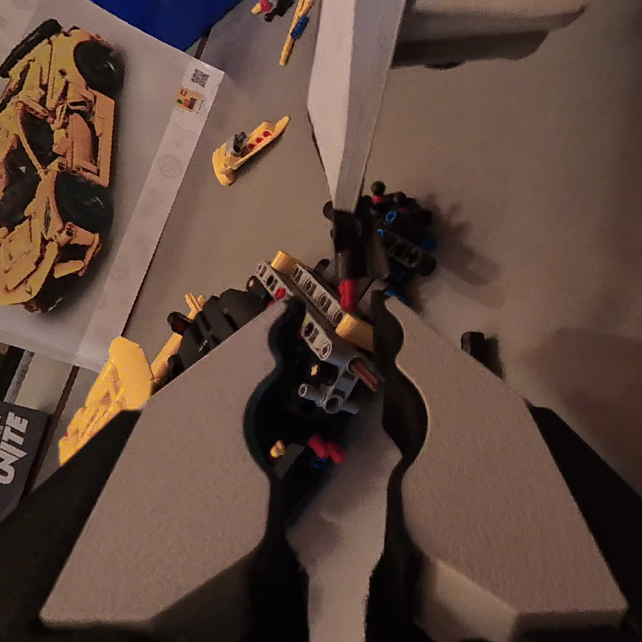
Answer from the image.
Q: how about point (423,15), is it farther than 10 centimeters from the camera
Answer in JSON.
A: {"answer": true}
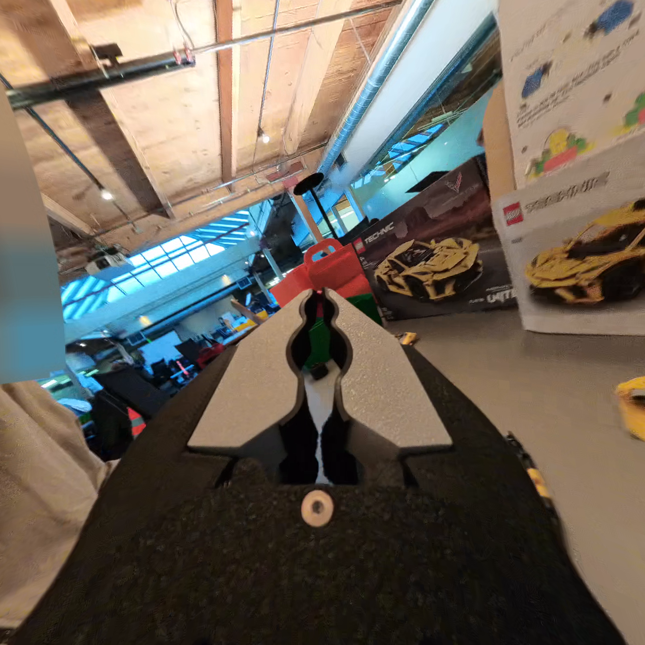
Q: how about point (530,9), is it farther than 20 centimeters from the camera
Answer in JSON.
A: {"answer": true}
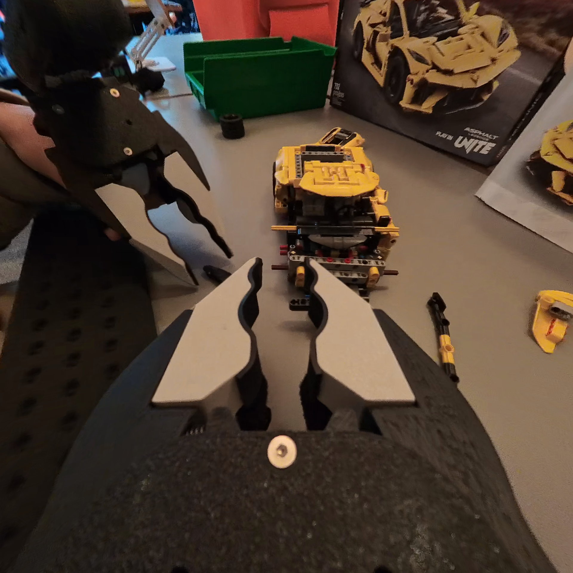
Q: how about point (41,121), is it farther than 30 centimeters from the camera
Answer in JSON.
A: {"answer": false}
